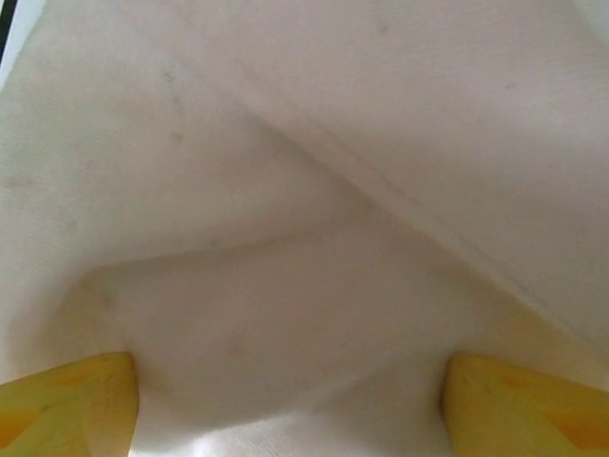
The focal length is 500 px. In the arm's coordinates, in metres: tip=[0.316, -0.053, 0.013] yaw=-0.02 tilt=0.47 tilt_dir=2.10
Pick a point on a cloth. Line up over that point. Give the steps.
Cloth: at (314, 144)
Spot straight below the gripper: (298, 365)
Offset right in the image ≈ 0.003 m
Offset up in the image ≈ 0.044 m
Image right, in the arm's axes = (cos(yaw), sin(yaw)) = (cos(-0.02), sin(-0.02)) = (1.000, -0.020)
Image up, in the arm's axes = (-sin(yaw), cos(yaw)) = (0.020, 1.000)
Move = offset right * image right + offset up * image up = 0.003 * (1.000, -0.020) + 0.044 * (0.020, 1.000) = (0.004, 0.044) m
Goal = tip + move = (0.316, -0.053) + (0.004, 0.044) = (0.320, -0.009) m
Length of the move = sqrt(0.004^2 + 0.044^2) = 0.044 m
Already lined up (within 0.02 m)? 0.044 >= 0.02, so no
